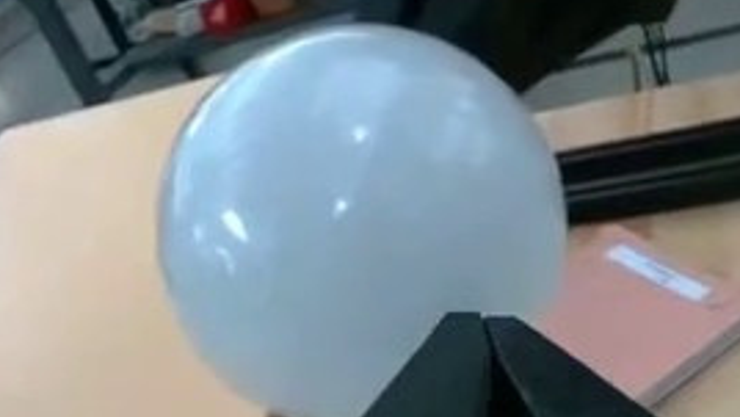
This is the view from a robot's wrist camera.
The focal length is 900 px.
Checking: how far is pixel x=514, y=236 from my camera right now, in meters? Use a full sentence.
From the viewpoint of this photo, pixel x=514, y=236 is 0.121 meters away.
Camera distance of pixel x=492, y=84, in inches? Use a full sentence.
Along the camera's viewing axis, pixel x=492, y=84 is 5.0 inches out.
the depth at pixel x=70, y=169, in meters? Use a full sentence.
The estimated depth of pixel x=70, y=169 from the camera is 1.049 meters.
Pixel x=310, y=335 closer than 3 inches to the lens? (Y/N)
N
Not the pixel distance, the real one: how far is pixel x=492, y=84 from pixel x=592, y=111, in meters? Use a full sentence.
distance from pixel x=492, y=84 to pixel x=592, y=111 is roughly 0.604 meters
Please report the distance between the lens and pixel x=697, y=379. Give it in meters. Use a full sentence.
Pixel x=697, y=379 appears at a camera distance of 0.443 meters.
